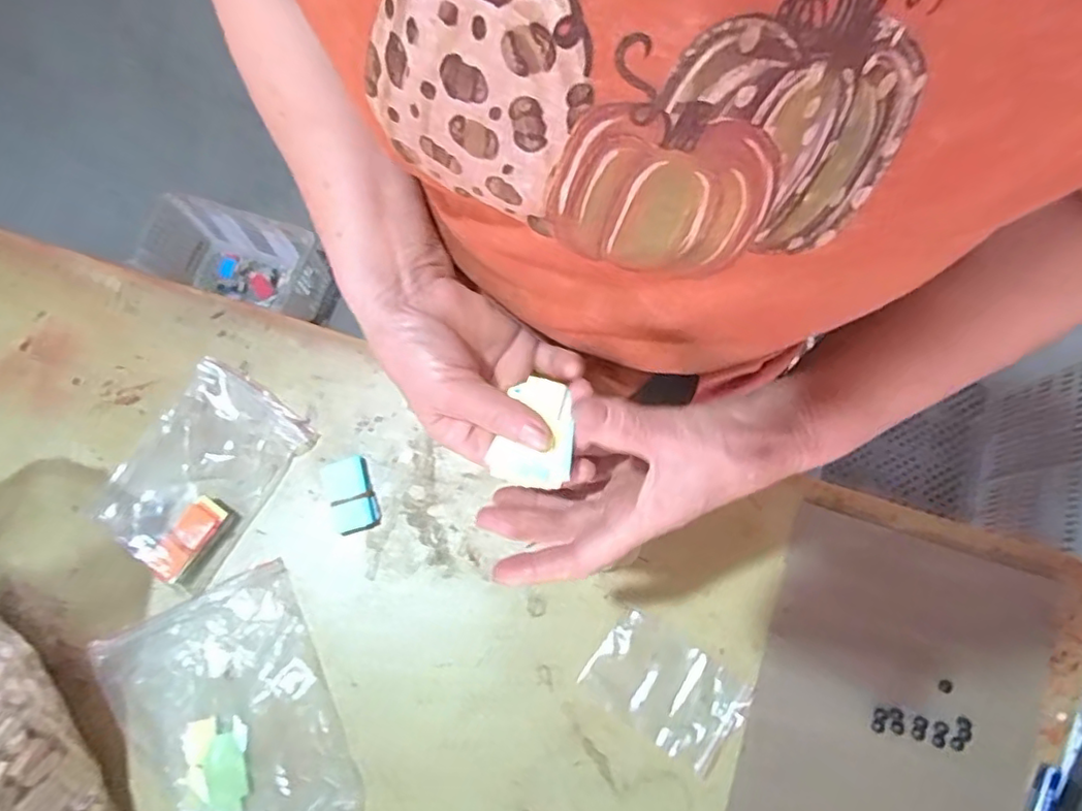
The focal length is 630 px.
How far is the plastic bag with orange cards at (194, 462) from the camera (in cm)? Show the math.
Opposite edges: (265, 389), (136, 559)
Actual span: about 18.3 cm
Span in the image = sqrt((265 - 136)^2 + (559 - 389)^2) = 213 px
Distance = focal length * actual span / span in the image = 630 * 18.3 / 213 = 54.1 cm
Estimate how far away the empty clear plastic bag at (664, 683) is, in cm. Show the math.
Opposite edges: (602, 639), (730, 736)
Actual span: about 12.7 cm
Span in the image = sqrt((730 - 602)^2 + (736 - 639)^2) = 161 px
Distance = focal length * actual span / span in the image = 630 * 12.7 / 161 = 49.7 cm
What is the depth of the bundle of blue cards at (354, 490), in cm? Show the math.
Opposite edges: (340, 459), (361, 531)
Actual span: about 6.4 cm
Span in the image = sqrt((361 - 340)^2 + (531 - 459)^2) = 75 px
Distance = focal length * actual span / span in the image = 630 * 6.4 / 75 = 53.8 cm
